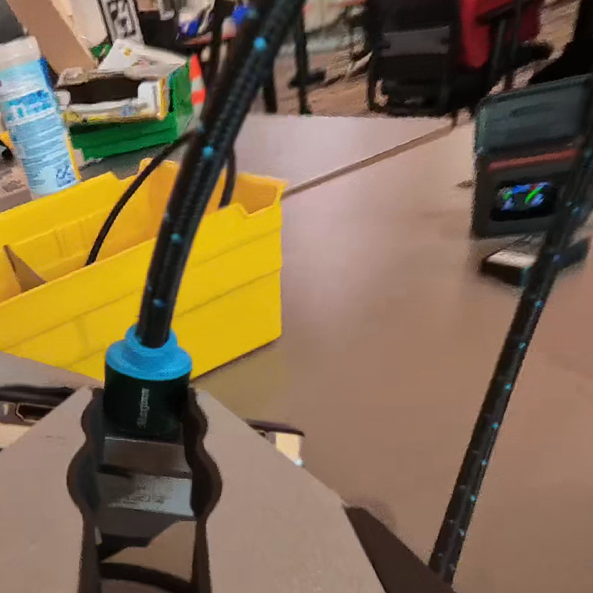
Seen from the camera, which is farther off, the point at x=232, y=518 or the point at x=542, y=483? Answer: Probably the point at x=542, y=483.
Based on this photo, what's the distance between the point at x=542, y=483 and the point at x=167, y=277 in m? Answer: The distance is about 0.222 meters.
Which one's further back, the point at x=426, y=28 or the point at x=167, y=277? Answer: The point at x=426, y=28, it's more distant.
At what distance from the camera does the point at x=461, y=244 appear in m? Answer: About 0.521 meters from the camera.
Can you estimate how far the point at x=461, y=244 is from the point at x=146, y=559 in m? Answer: About 0.369 meters.
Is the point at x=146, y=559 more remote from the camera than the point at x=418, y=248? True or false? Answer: false
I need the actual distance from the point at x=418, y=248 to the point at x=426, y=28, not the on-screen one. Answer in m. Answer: Looks like 2.318 meters.
